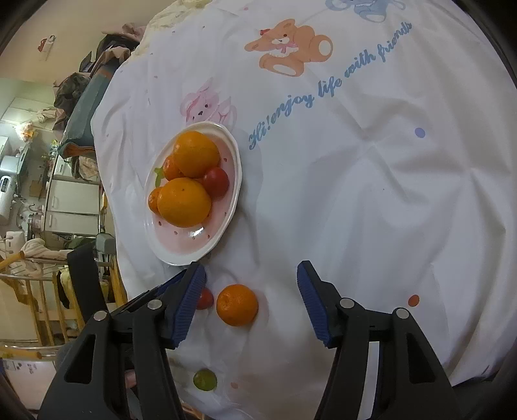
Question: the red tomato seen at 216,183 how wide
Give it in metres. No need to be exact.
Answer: 0.03

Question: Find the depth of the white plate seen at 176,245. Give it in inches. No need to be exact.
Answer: 10

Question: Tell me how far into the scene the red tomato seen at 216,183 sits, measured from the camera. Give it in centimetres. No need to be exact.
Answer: 22

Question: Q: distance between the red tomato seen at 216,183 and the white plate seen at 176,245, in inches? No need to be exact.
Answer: 4

